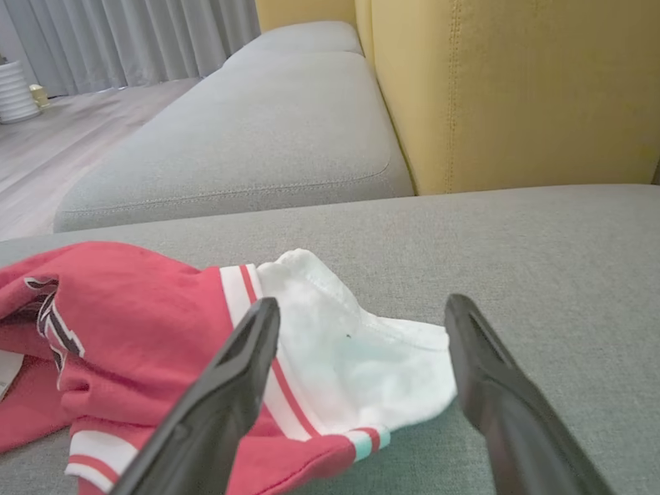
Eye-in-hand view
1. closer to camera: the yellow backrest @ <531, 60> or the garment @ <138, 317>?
garment
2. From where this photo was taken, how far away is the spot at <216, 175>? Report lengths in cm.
62.6
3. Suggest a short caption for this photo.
Gripper over a red and white garment
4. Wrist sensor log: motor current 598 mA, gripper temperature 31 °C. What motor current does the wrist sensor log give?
598 mA
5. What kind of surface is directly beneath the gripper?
It is a grey fabric sofa seat.
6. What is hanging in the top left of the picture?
A grey curtain
